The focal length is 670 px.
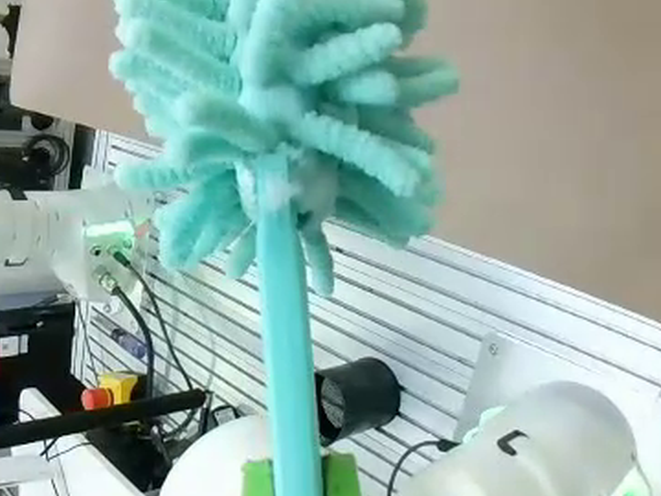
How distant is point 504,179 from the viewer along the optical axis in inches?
18.96

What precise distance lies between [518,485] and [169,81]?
0.37 m

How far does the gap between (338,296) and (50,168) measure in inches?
82.71

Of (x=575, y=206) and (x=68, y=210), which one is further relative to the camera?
(x=68, y=210)

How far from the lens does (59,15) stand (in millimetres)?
931

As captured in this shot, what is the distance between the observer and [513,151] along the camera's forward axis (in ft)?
1.56

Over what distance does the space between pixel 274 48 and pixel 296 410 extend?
0.233 ft

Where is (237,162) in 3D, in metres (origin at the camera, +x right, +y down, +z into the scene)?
(-0.019, -0.018, 0.136)

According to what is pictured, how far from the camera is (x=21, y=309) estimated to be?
2.42m

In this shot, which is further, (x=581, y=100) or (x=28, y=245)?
(x=28, y=245)

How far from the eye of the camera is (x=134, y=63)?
0.14 metres

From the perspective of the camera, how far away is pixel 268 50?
0.417ft

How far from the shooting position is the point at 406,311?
0.71 metres

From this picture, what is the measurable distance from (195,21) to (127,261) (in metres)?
0.93

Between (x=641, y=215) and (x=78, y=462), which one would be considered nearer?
(x=641, y=215)

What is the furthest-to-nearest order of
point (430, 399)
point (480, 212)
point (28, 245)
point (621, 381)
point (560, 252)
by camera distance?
1. point (28, 245)
2. point (430, 399)
3. point (621, 381)
4. point (480, 212)
5. point (560, 252)

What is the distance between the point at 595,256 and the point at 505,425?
154mm

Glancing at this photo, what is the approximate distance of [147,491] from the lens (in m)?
0.98

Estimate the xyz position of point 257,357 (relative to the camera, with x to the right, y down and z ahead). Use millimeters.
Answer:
(-96, 145, 869)

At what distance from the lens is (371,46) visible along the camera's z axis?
5.04 inches

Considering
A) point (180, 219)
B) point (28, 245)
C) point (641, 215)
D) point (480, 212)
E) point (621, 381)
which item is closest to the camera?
point (180, 219)

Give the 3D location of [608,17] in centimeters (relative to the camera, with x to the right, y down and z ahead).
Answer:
(19.6, -16.3, 42.0)

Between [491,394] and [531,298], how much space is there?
0.10 metres
